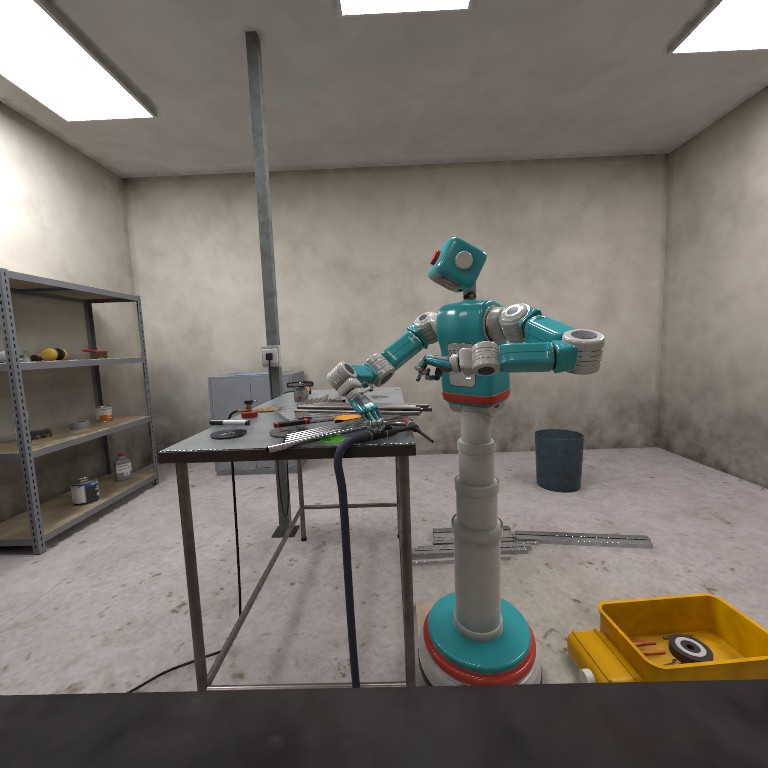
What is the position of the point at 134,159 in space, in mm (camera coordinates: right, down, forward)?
(-2160, -1944, 3189)

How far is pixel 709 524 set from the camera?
2.169 m

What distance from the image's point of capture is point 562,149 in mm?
3287

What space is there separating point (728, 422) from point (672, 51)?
259.3 centimetres

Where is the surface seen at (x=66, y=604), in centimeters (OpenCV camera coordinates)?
(-144.3, 100.2, 167.4)

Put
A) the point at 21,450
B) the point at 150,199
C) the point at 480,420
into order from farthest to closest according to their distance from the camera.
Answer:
the point at 150,199
the point at 21,450
the point at 480,420

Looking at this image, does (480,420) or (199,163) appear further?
(199,163)

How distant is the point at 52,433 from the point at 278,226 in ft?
8.080

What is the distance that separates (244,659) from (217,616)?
299 millimetres

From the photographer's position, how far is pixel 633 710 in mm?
163

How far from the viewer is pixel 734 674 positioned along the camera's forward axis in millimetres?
1098

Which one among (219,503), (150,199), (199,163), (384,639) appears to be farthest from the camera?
(150,199)

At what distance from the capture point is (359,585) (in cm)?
173.2

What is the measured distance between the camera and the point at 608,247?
3.520 meters

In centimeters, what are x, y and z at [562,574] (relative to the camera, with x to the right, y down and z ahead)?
(85.2, 90.9, 175.7)

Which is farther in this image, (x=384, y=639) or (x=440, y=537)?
(x=440, y=537)

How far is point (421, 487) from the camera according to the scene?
2893mm

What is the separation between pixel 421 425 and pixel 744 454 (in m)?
2.535

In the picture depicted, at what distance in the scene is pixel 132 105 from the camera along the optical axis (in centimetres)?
243.1

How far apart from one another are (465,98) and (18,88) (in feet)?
9.398

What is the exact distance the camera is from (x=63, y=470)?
277.5 centimetres

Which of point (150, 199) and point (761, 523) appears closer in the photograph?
point (761, 523)

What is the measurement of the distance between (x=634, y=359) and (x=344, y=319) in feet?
9.453
